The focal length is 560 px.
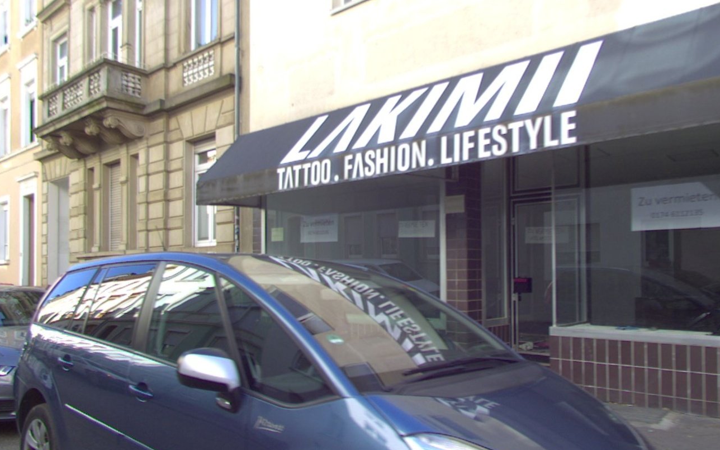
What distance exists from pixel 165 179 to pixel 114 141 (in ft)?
6.26

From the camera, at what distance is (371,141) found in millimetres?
6338

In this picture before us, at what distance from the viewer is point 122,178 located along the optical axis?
1247cm

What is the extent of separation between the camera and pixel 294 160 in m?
7.13

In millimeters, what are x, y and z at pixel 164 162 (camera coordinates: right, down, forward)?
(-3948, -1214, 11448)

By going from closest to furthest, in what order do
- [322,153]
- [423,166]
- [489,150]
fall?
[489,150] < [423,166] < [322,153]

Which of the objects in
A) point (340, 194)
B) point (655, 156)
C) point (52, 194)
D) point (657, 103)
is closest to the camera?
point (657, 103)

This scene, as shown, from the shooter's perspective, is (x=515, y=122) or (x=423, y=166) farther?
(x=423, y=166)

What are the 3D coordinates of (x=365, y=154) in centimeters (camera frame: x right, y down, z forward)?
(7, -76, 635)

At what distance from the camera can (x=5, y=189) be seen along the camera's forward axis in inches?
734

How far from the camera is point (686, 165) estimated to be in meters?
9.66

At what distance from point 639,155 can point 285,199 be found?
5816 millimetres

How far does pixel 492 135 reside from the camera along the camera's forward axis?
5.27 m

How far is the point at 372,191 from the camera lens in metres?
11.5

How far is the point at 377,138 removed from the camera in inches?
250

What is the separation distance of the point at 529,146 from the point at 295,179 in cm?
314

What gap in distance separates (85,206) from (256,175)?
27.2 ft

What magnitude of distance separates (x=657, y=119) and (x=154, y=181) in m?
9.82

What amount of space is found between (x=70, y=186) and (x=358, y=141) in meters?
11.0

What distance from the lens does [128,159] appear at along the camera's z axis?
12482mm

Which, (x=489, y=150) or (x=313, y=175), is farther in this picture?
(x=313, y=175)

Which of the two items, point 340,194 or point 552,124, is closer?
point 552,124

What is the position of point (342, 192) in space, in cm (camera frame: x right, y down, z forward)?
(-32, -60, 1086)
